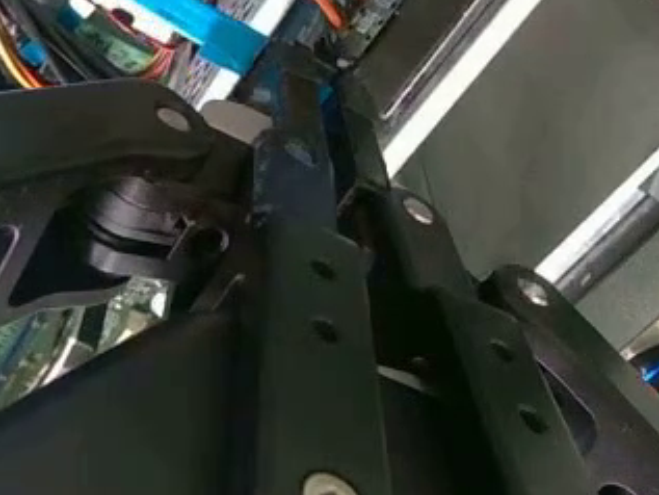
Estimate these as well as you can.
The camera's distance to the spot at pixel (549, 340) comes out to 0.115 m.
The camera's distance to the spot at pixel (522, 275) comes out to 0.127 m.
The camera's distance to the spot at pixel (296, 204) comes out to 0.107 m.
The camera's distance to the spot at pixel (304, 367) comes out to 0.078 m.
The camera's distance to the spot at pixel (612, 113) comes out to 0.203 m.
